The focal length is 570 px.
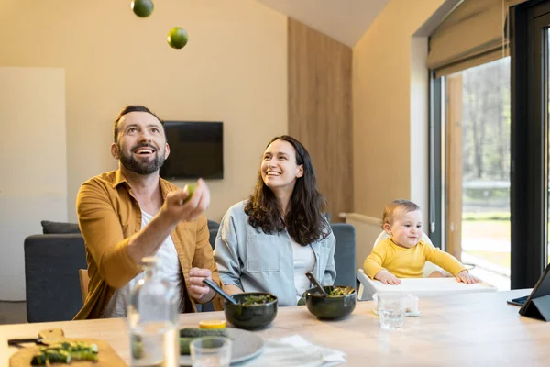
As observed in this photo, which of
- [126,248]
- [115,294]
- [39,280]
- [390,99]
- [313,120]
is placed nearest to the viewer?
[126,248]

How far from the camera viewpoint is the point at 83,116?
19.6 ft

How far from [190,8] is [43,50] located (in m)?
1.60

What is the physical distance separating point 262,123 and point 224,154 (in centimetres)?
56

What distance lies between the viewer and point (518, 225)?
12.0 ft

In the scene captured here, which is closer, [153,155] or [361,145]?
[153,155]

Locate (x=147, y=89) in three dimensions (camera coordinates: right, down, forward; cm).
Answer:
(-138, -101, 611)

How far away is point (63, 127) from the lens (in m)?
5.43

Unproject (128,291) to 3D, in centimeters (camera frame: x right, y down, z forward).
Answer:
(-49, 36, 191)

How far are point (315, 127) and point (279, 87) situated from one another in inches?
24.2

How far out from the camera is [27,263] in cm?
327

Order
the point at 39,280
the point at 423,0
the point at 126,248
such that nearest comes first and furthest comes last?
the point at 126,248 → the point at 39,280 → the point at 423,0

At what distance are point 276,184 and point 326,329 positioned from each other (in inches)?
37.2

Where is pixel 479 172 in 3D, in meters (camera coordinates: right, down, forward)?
(1.58, -0.09, 4.38)

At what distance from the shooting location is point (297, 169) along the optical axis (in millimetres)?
2439

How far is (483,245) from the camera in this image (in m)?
4.38

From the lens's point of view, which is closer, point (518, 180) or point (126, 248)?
point (126, 248)

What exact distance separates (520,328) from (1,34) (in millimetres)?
5832

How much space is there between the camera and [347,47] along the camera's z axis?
6.46 metres

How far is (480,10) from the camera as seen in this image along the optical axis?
3998 mm

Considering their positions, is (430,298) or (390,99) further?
(390,99)

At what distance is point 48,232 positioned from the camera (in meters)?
3.56

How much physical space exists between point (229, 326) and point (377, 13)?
466 cm
